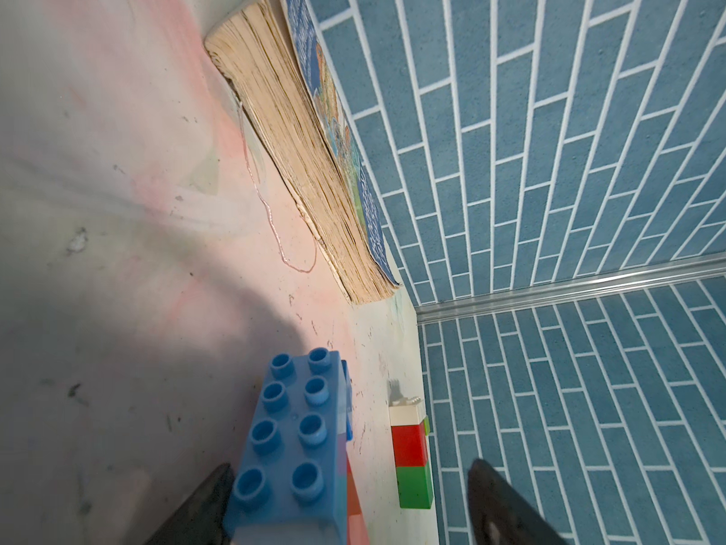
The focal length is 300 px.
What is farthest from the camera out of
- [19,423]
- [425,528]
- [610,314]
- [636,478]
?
[610,314]

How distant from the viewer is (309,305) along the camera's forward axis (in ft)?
0.651

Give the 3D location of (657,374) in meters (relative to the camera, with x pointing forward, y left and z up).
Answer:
(0.579, -0.549, -0.179)

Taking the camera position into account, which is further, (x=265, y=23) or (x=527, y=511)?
(x=265, y=23)

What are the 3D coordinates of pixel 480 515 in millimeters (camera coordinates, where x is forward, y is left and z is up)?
(83, -33, -64)

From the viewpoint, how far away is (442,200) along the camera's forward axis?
0.499 meters

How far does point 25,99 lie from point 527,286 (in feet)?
2.582

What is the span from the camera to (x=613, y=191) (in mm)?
499

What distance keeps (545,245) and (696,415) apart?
0.365 m

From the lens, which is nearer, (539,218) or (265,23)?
(265,23)

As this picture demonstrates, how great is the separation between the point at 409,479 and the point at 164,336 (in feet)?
0.984

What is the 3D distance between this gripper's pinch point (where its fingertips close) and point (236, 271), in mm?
90

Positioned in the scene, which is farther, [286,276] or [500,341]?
[500,341]

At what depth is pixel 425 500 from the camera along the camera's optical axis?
11.67 inches

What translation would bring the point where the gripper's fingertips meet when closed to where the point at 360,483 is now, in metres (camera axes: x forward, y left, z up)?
(0.130, -0.001, -0.092)

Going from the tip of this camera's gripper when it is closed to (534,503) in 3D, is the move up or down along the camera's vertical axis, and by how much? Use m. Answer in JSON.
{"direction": "down", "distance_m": 0.324}

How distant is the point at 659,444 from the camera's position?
0.525 m

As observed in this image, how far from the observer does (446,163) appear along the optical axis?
44.8 centimetres

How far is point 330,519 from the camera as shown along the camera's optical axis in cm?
7.0

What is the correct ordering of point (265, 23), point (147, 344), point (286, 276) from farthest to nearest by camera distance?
point (286, 276) > point (265, 23) > point (147, 344)

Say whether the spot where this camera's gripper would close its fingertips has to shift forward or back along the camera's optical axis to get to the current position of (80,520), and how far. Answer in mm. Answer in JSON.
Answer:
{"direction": "back", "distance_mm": 26}

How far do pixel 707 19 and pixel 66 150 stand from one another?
521mm

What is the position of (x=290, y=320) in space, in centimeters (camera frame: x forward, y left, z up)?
(17.3, 4.2, -2.7)

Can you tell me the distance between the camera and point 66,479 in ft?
0.215

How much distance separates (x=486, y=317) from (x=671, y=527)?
0.419 meters

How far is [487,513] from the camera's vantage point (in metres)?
0.078

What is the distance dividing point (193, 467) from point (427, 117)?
1.330 feet
